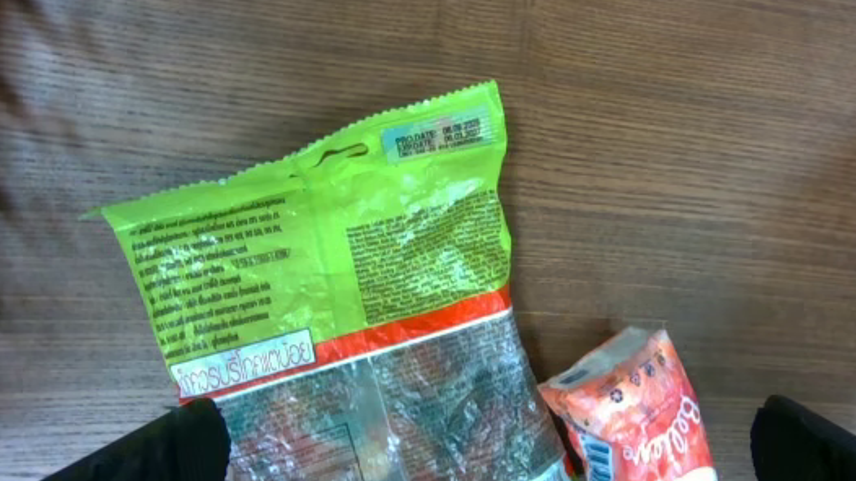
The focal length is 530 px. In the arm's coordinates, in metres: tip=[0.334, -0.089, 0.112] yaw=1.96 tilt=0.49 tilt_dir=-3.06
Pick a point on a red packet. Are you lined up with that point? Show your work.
Red packet: at (624, 400)
Spot straight below the gripper: (447, 336)
Offset right in the image ≈ 0.061 m
Offset up in the image ≈ -0.021 m
Image right, in the arm's axes = (cos(yaw), sin(yaw)) = (cos(1.96), sin(1.96)) = (-0.379, 0.925)
Image up, in the arm's axes = (-sin(yaw), cos(yaw)) = (-0.925, -0.379)
Move = offset right × image right + offset up × image up = 0.061 × (-0.379, 0.925) + (-0.021) × (-0.925, -0.379) = (-0.004, 0.064) m
Target = tip + move = (0.334, -0.089) + (-0.004, 0.064) = (0.330, -0.025) m
Length of the move = √((-0.004)² + 0.064²) = 0.064 m
Lined up (within 0.02 m)? 0.064 ≥ 0.02, so no
